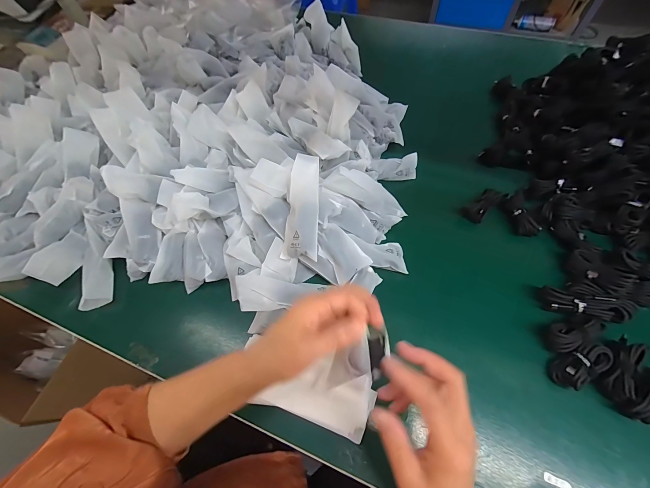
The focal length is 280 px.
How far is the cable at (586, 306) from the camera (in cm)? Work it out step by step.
Endpoints: (536, 297), (635, 313)
Actual size ≈ 13.6 cm
Apparent size = √((635 − 536)² + (313 − 297)²) = 100 px
Depth = focal length × actual size / apparent size = 280 × 13.6 / 100 = 38.1 cm
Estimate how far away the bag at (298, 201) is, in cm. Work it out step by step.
Endpoints: (305, 154), (297, 257)
Actual size ≈ 15.3 cm
Apparent size = √((305 − 297)² + (257 − 154)²) = 103 px
Depth = focal length × actual size / apparent size = 280 × 15.3 / 103 = 41.6 cm
